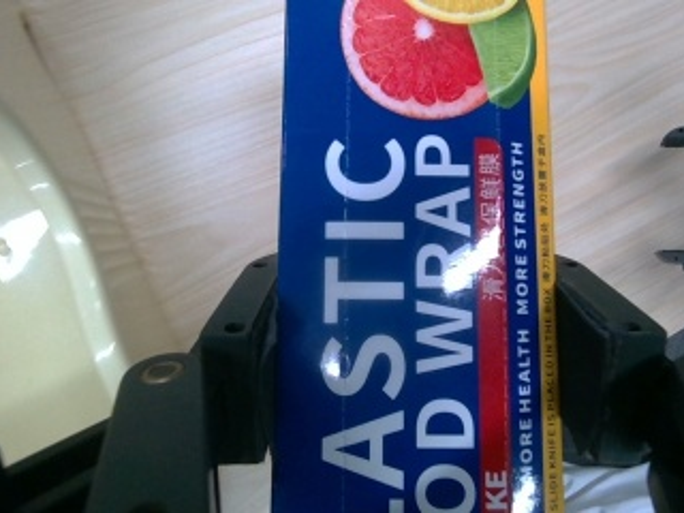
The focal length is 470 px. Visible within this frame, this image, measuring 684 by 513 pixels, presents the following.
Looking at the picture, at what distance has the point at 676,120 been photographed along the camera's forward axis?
39.6 centimetres

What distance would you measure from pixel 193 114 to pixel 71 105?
0.07 metres

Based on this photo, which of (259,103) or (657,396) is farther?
(259,103)

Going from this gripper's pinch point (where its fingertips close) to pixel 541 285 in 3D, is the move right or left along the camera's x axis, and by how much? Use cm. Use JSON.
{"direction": "right", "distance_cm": 2.2}

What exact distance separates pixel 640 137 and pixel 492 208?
0.39 metres

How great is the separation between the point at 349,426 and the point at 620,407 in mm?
45

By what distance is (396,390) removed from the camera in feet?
0.27

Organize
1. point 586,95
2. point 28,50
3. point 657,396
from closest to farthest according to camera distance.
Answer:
1. point 657,396
2. point 28,50
3. point 586,95

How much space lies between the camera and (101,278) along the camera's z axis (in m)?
0.18

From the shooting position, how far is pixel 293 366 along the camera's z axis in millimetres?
83

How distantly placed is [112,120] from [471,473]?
307 millimetres

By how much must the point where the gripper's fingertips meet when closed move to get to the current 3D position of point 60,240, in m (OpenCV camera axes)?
(-0.118, -0.013, 0.062)

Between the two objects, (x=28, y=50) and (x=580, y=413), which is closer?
(x=580, y=413)

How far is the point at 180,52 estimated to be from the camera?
30.8cm

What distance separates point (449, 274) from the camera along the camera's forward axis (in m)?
0.09

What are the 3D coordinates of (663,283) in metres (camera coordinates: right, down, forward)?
(0.293, 0.024, 0.407)

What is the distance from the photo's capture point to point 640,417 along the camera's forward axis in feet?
0.23

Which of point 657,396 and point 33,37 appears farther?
point 33,37

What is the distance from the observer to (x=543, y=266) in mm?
86

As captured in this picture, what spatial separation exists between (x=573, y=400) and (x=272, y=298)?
0.06m

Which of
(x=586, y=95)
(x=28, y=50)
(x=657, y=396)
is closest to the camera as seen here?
(x=657, y=396)

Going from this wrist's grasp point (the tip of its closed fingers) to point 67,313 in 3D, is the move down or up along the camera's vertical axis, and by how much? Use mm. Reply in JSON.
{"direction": "down", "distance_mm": 29}

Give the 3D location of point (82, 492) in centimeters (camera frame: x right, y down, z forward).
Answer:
(-3.5, 3.2, 6.4)

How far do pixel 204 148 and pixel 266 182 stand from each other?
0.152 ft

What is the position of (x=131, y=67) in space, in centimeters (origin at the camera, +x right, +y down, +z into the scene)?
(-13.5, -12.1, 30.3)

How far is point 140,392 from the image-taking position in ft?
0.21

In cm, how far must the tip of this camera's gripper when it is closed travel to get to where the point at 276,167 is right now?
23.3
